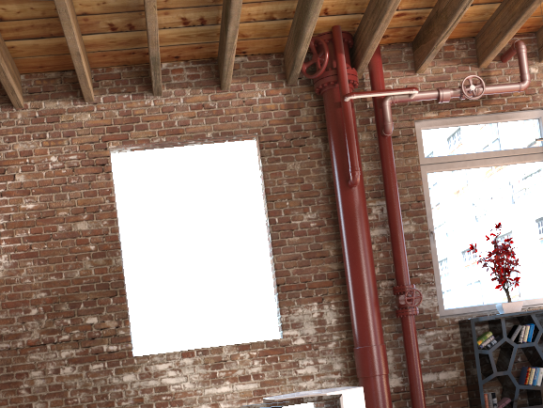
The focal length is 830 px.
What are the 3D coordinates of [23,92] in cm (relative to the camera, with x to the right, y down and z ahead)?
(-211, -93, 726)

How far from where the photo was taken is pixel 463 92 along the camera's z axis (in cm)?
720

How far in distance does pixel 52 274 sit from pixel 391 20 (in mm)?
3542

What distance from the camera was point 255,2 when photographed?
6.61 meters

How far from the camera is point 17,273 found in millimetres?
6950

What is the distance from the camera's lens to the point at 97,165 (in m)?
7.21

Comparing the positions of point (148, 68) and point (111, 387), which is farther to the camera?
point (148, 68)

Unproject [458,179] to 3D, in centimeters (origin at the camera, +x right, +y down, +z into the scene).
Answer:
(170, -22, 765)

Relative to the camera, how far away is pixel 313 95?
755 cm

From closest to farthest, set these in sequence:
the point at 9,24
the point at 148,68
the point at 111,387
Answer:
the point at 9,24 → the point at 111,387 → the point at 148,68

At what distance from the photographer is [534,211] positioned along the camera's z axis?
7670 millimetres

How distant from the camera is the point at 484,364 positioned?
280 inches

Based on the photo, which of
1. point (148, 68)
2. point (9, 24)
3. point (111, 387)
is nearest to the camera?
point (9, 24)

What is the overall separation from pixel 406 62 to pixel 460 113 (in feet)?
2.20

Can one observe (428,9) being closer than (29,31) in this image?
No

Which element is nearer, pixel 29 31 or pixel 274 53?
pixel 29 31

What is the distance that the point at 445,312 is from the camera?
737 cm

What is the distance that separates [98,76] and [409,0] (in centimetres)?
267

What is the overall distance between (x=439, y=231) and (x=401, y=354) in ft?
3.87

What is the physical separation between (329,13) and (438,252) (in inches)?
89.3

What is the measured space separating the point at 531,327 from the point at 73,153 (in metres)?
4.20

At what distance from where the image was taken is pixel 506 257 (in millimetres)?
7135

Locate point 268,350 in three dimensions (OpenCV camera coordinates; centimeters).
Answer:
(-3, 125, 705)
